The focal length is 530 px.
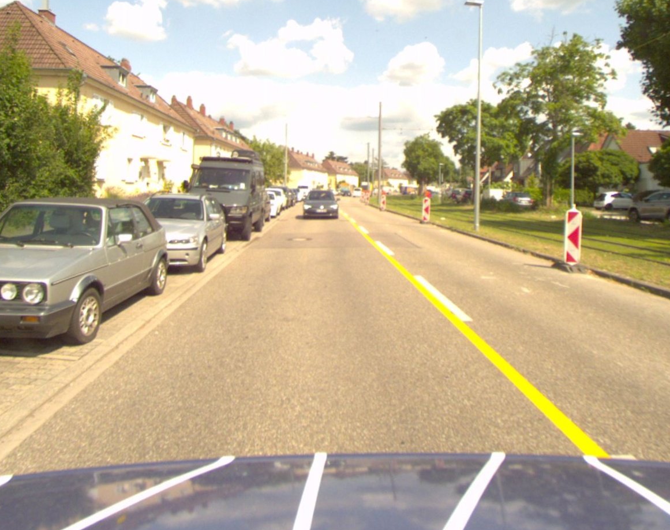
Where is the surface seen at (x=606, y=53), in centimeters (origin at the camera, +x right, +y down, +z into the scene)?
(1821, -1424, 3413)

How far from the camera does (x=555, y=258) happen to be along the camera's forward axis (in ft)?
40.9

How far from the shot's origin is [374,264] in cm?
1105

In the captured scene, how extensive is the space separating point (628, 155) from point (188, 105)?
45.0 meters

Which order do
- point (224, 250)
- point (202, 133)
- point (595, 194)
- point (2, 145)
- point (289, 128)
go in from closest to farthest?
point (224, 250), point (2, 145), point (595, 194), point (202, 133), point (289, 128)

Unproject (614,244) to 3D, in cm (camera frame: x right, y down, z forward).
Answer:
(847, -70, 1631)

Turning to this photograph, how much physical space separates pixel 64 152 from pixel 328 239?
34.0ft

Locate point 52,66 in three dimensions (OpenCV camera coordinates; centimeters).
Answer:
(-1260, -883, 2200)

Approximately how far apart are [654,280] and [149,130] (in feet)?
101

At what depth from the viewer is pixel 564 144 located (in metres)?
37.6

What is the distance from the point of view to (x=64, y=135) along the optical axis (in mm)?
17678

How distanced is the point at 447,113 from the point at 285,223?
32.2 m

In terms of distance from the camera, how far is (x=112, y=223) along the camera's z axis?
249 inches

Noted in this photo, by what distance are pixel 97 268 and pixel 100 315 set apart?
522 millimetres

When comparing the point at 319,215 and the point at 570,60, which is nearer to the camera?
the point at 319,215

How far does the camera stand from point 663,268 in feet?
38.4

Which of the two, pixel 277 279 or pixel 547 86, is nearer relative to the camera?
pixel 277 279

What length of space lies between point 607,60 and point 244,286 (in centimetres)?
3520

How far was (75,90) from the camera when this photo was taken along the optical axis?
74.0ft

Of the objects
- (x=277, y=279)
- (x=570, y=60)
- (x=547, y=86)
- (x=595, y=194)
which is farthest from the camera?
(x=595, y=194)

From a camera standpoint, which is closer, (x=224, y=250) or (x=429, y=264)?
(x=429, y=264)

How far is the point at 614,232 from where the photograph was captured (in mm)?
21350

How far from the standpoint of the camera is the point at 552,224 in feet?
83.7
